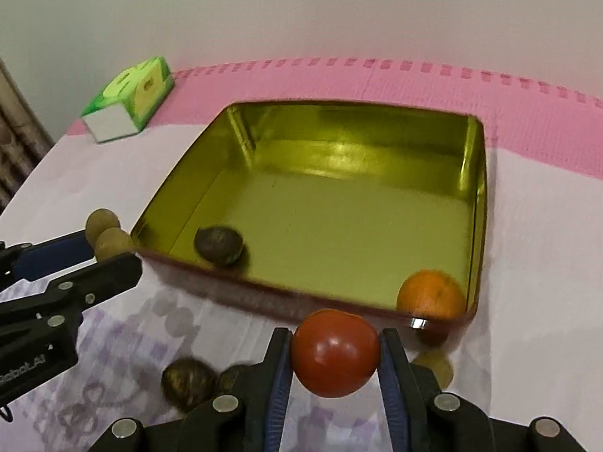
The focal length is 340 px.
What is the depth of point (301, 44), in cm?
41.7
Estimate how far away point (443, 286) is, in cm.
18.4
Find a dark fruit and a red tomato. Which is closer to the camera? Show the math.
Dark fruit: pixel (220, 245), depth ≈ 23.8 cm
Red tomato: pixel (334, 350), depth ≈ 10.6 cm
Compare the depths: 10.6 < 23.8
Closer: red tomato
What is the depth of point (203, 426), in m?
0.07
